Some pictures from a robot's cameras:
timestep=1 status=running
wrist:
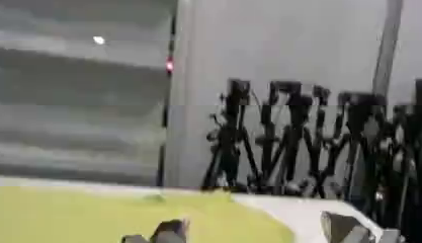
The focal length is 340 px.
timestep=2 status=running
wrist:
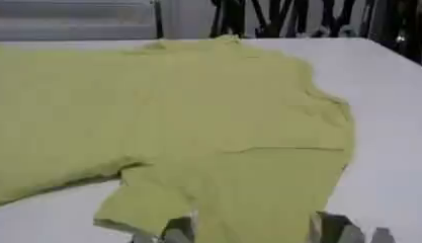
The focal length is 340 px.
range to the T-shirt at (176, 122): 0.36 meters
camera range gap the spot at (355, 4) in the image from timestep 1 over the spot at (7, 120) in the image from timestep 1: 0.25 meters
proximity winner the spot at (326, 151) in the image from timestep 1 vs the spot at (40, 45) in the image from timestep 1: The spot at (40, 45) in the image from timestep 1
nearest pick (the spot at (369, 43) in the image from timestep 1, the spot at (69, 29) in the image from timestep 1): The spot at (69, 29) in the image from timestep 1
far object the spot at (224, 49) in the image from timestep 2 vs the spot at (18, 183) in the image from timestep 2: The spot at (224, 49) in the image from timestep 2
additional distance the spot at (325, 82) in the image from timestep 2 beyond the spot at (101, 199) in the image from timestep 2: 0.22 meters
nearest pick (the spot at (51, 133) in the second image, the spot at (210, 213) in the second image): The spot at (210, 213) in the second image
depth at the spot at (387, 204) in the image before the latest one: 1.37 meters
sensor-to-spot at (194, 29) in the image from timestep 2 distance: 1.63 meters
